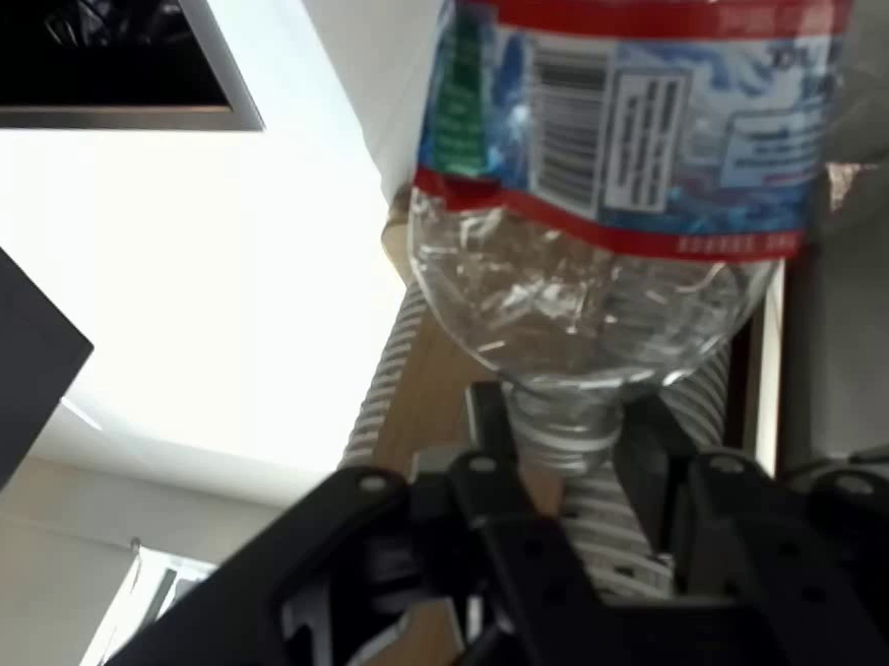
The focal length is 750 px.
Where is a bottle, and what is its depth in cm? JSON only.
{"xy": [629, 96], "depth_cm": 10.9}
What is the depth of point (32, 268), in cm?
71.8
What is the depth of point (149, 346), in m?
0.79
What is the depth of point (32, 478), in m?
1.22
